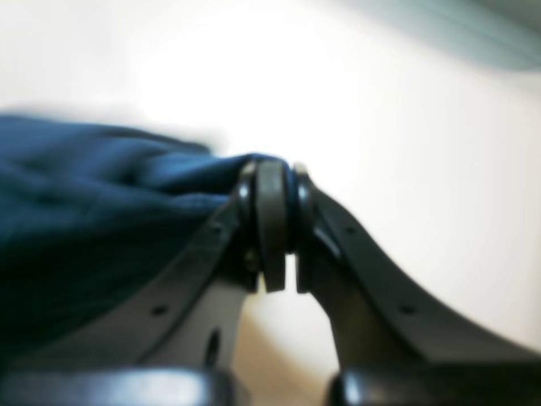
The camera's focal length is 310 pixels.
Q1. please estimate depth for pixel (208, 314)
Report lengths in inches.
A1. 2.7 inches

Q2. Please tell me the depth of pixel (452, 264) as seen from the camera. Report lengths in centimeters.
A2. 28.9 centimeters

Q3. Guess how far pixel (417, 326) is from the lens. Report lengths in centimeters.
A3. 5.2 centimeters

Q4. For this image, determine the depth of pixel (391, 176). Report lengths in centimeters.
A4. 31.7 centimeters

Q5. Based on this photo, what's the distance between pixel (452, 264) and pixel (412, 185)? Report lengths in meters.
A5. 0.087 meters

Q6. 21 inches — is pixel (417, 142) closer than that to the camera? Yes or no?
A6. Yes

